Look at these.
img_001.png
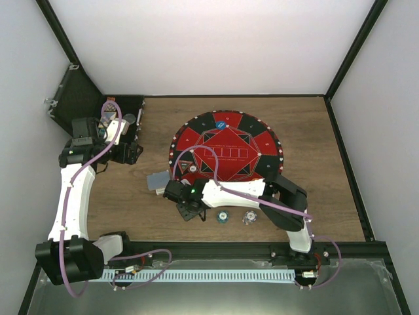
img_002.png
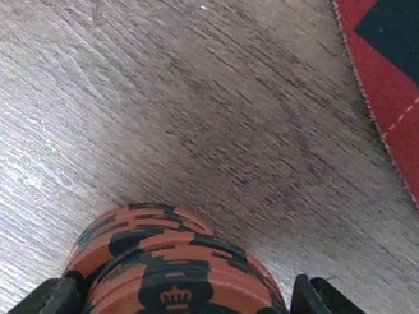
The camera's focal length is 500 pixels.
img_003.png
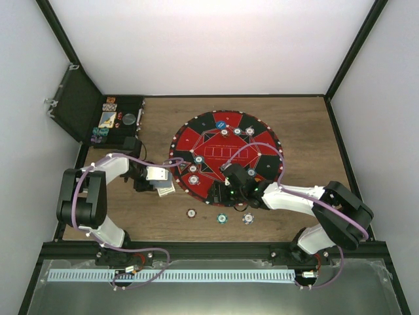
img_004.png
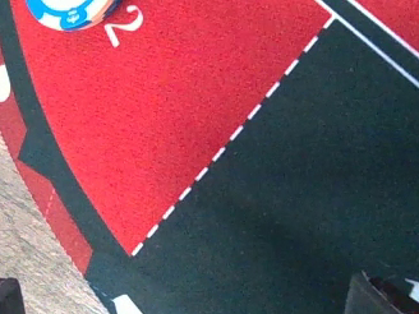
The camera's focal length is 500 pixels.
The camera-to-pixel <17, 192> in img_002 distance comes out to 11.2 centimeters.
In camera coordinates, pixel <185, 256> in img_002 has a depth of 8.0 centimeters.
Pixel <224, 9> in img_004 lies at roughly 14.0 centimeters from the camera.
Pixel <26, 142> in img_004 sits 16.9 centimeters from the camera.
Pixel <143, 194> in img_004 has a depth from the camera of 14.8 centimeters.
